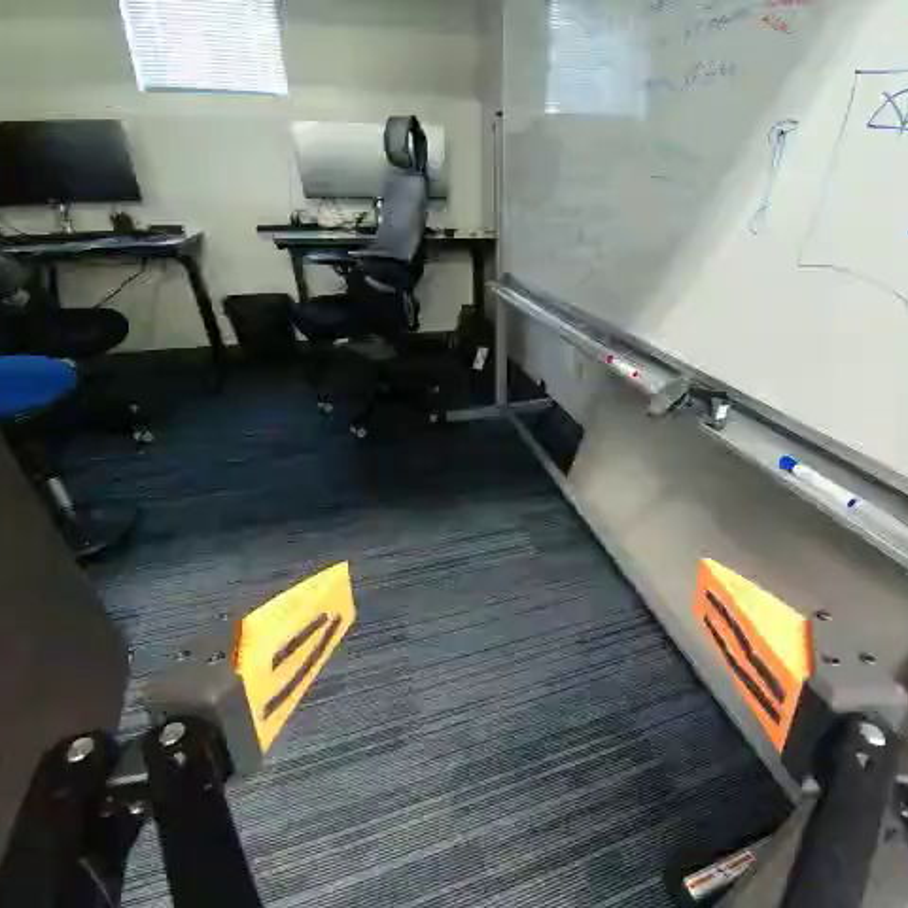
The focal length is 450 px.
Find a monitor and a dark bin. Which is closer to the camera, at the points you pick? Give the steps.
Monitor: pixel (31, 163), depth ~ 205.7 cm
Dark bin: pixel (260, 324), depth ~ 269.8 cm
Depths: 205.7 < 269.8
Closer: monitor
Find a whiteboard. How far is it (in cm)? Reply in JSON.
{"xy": [803, 209], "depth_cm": 62.5}
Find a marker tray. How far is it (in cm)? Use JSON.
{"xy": [903, 541], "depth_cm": 52.9}
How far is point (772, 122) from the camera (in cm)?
64.7
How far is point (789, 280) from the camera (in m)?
0.664
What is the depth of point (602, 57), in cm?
100.3
